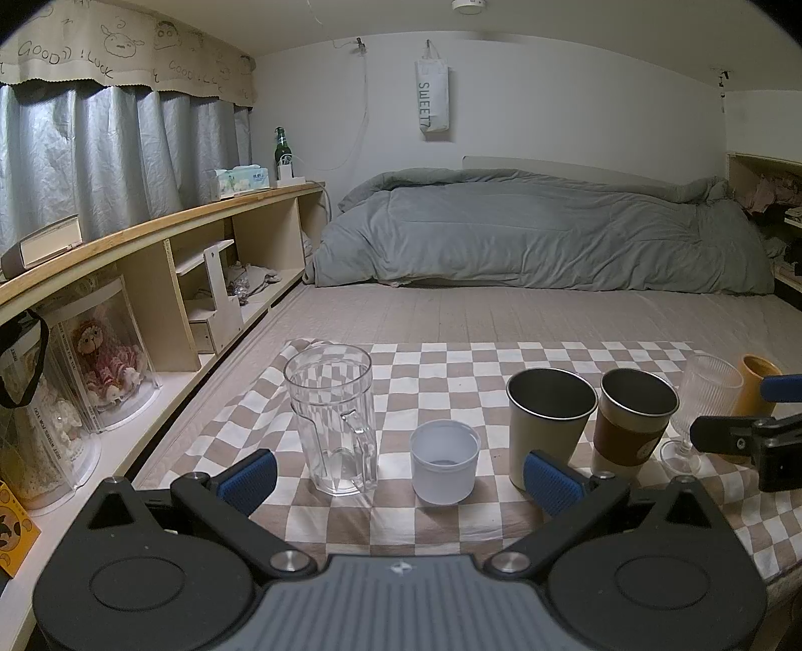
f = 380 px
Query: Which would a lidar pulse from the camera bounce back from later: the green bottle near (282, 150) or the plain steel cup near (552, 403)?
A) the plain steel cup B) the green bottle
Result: B
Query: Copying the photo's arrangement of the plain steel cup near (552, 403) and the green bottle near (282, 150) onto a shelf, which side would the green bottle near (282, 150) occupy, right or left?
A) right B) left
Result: B
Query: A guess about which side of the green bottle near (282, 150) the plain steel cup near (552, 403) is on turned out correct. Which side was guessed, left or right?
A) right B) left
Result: A
